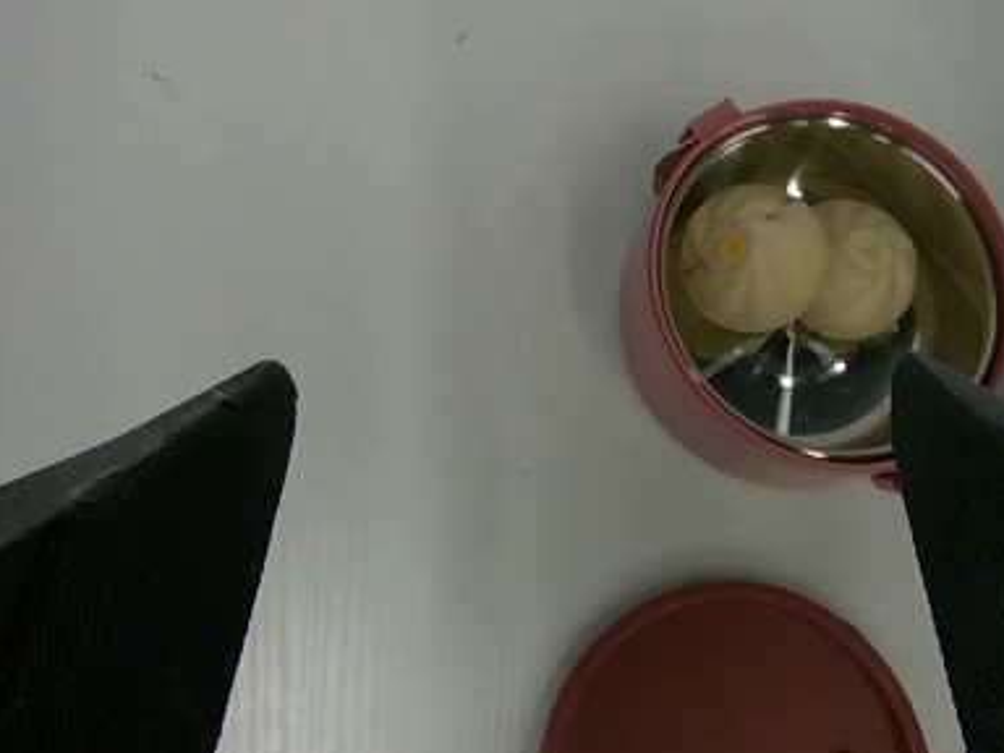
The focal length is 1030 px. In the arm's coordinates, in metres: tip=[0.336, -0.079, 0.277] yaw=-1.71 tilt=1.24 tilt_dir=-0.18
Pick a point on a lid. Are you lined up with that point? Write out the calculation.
Lid: at (730, 733)
Spot straight below the gripper: (501, 537)
Error right in the image: about 0.087 m
Error up in the image: about -0.071 m
Image right, in the arm's axes = (cos(yaw), sin(yaw)) = (cos(-1.71), sin(-1.71)) = (-0.139, -0.990)
Image up, in the arm's axes = (-sin(yaw), cos(yaw)) = (0.990, -0.139)
Move = error right * image right + error up * image up = 0.087 * (-0.139, -0.990) + (-0.071) * (0.990, -0.139) = (-0.082, -0.076) m
Target = tip + move = (0.336, -0.079) + (-0.082, -0.076) = (0.254, -0.155) m
Distance to move = sqrt((-0.082)^2 + (-0.076)^2) = 0.112 m
Lined up (within 0.02 m)? 0.112 >= 0.02, so no
